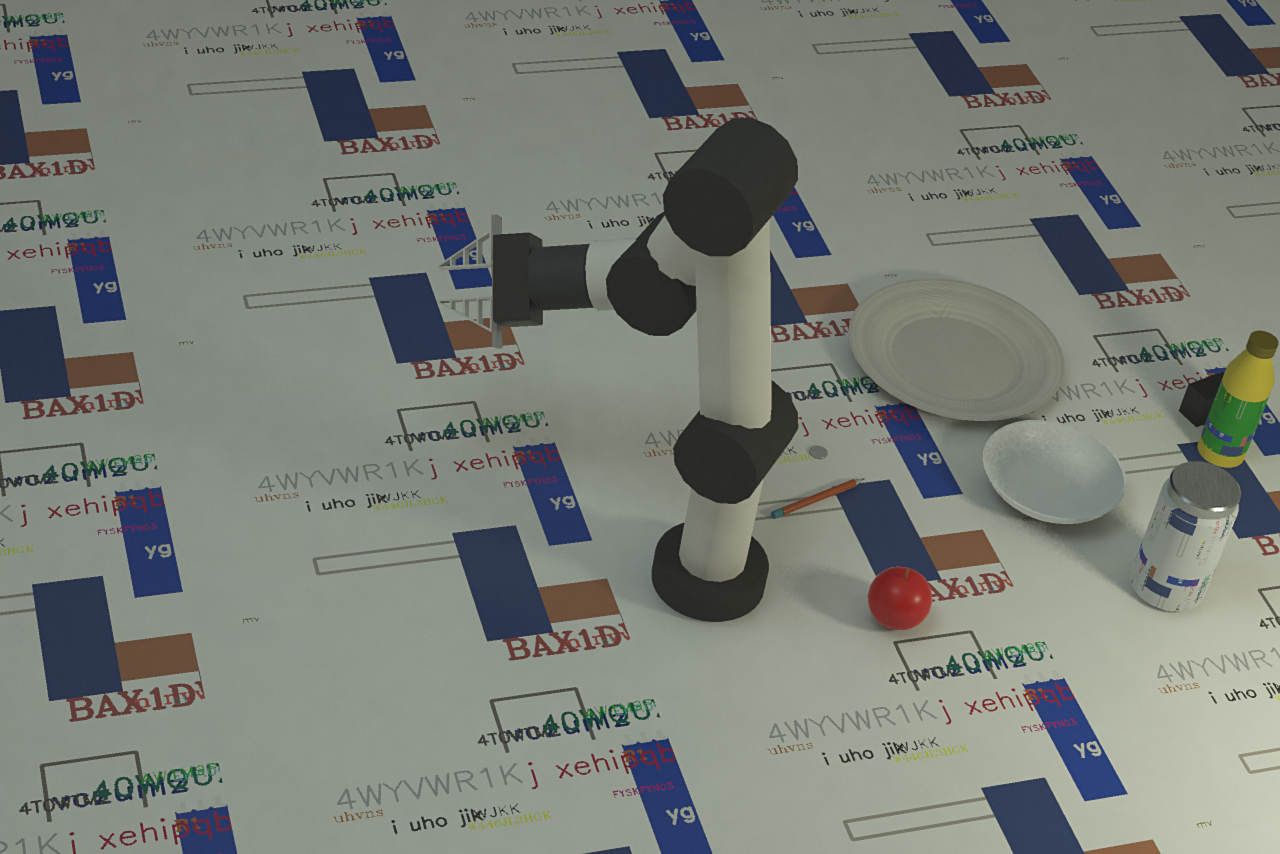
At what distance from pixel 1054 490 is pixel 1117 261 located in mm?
427

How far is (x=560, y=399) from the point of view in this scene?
2441mm

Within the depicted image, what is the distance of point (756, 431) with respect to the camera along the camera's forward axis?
82.69 inches

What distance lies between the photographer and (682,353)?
2.52m

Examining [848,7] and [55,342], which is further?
[848,7]

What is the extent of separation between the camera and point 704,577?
87.41 inches

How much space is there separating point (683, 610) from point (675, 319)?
293 millimetres

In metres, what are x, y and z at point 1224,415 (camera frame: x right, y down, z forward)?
(0.609, -0.012, 2.449)

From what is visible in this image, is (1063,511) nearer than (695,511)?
No

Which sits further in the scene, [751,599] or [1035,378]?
[1035,378]

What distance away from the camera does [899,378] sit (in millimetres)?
2519

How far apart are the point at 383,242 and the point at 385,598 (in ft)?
1.77

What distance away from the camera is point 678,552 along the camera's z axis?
2245 millimetres

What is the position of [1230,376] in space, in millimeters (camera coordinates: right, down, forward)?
(610, -52, 2426)

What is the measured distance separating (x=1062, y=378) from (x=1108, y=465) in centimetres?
14.3

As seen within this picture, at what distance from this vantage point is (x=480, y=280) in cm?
257.1

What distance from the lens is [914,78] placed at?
297.5cm

